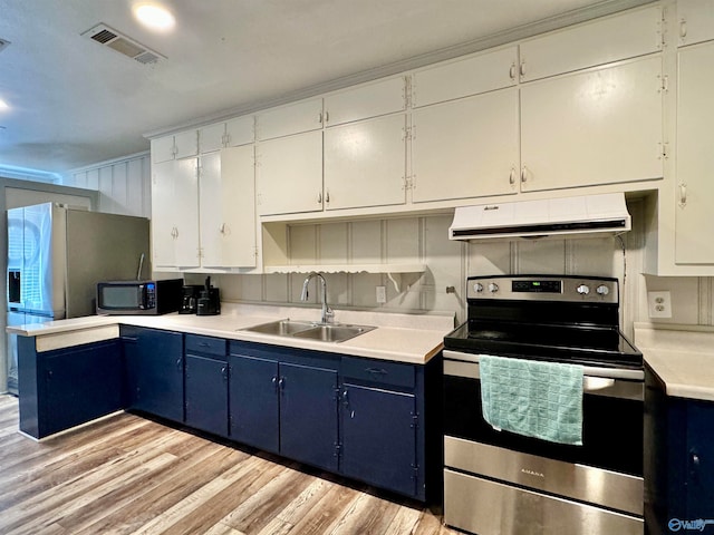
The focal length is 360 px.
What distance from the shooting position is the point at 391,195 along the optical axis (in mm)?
2242

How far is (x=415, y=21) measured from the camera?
184 cm

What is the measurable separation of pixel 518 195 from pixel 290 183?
152 centimetres

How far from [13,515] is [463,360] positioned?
2443 mm

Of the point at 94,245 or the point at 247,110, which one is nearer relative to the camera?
the point at 247,110

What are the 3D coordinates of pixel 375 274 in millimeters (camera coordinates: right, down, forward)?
(135, 53, 2656)

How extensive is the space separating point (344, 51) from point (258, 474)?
260 cm

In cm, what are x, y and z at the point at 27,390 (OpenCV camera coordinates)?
(-245, 92, 269)

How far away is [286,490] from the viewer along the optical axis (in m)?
2.07

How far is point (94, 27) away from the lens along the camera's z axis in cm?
184

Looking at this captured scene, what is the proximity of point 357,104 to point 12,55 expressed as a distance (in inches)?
79.1

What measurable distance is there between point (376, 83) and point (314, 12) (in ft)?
2.01

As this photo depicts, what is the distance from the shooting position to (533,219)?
1.76 m

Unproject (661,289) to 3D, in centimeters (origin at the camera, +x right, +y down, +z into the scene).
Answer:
(157, 11, 187)

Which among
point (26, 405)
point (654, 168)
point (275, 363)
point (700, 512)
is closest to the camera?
point (700, 512)

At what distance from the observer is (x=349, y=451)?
6.63ft

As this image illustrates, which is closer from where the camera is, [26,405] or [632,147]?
[632,147]

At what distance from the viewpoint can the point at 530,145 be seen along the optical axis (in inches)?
73.5

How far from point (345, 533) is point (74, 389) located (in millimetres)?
2390

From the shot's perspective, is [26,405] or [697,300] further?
[26,405]

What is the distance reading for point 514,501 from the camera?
1.63 m

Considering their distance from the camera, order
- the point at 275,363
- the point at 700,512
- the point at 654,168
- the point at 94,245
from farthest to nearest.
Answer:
the point at 94,245 → the point at 275,363 → the point at 654,168 → the point at 700,512

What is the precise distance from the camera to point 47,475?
222cm
